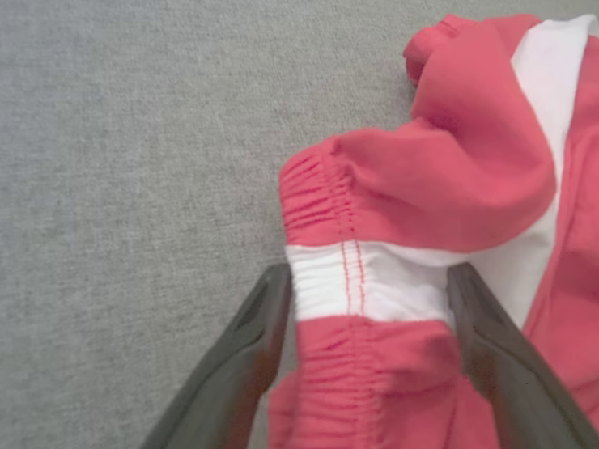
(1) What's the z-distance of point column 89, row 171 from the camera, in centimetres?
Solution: Roughly 14.1 centimetres.
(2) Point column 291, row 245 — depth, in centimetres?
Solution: Roughly 10.7 centimetres.
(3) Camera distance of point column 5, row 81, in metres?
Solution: Roughly 0.153 metres.
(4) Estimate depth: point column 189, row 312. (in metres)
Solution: Roughly 0.126 metres.
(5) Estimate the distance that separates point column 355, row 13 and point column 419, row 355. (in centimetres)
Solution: Roughly 19.0 centimetres.
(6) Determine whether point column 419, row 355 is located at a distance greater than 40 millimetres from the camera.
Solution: Yes.
